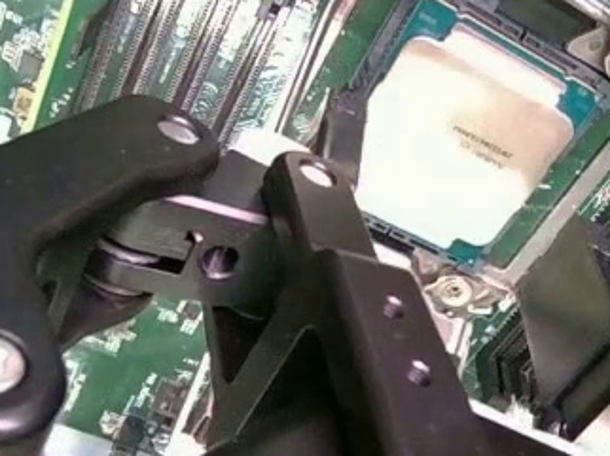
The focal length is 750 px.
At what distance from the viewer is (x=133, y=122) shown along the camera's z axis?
105 mm

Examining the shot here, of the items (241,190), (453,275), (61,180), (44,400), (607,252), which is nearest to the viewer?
(44,400)

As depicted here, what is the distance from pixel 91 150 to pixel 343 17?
79 millimetres

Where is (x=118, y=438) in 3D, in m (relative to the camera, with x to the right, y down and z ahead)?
(-0.056, 0.064, 0.235)

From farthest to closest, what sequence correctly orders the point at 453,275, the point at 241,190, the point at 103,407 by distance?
the point at 103,407, the point at 453,275, the point at 241,190

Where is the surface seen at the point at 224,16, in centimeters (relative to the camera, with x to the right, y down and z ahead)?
(-1.6, -4.4, 15.9)

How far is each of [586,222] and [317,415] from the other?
0.09m

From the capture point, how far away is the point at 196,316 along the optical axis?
0.21 metres

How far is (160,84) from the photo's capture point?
168 mm

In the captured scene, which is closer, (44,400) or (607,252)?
(44,400)

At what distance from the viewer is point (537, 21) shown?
0.15 metres

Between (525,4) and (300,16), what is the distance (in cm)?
4.7

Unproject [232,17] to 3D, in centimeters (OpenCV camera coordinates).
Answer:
(-1.5, -4.3, 15.9)

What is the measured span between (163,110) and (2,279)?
0.147 ft

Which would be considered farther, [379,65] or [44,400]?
[379,65]

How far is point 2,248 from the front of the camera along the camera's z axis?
7.5 centimetres

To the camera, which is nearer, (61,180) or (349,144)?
(61,180)

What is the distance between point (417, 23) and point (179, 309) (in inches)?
4.04

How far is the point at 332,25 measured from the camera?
0.520 feet

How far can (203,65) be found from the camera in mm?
165

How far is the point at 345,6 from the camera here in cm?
15.6

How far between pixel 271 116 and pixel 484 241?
5.8 centimetres

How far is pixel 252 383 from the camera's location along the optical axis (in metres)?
0.10
